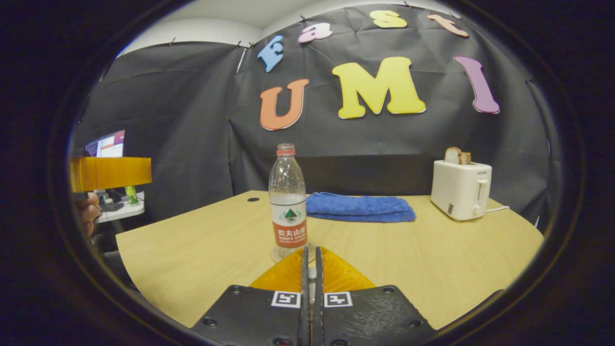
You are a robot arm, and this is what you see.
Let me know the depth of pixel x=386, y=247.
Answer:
Pixel x=386, y=247 sits about 27.0 cm away.
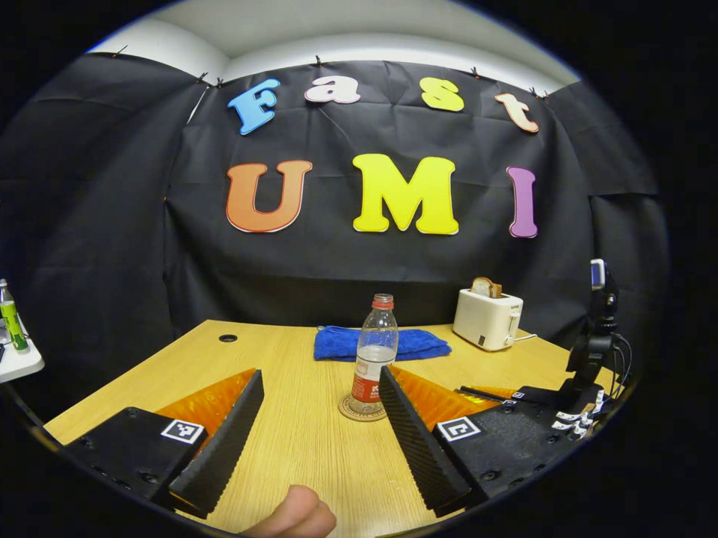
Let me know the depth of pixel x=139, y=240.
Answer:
Pixel x=139, y=240 sits about 50.0 cm away.
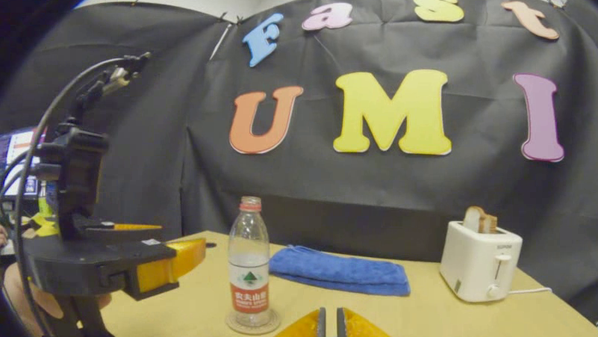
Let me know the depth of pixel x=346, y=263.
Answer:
Pixel x=346, y=263 sits about 55.7 cm away.
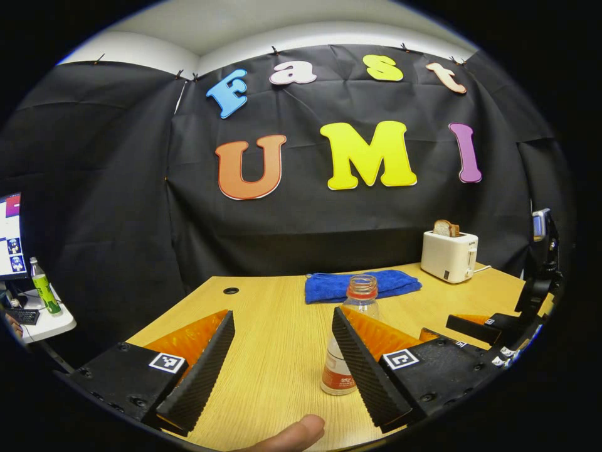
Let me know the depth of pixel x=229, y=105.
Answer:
Pixel x=229, y=105 sits about 71.5 cm away.
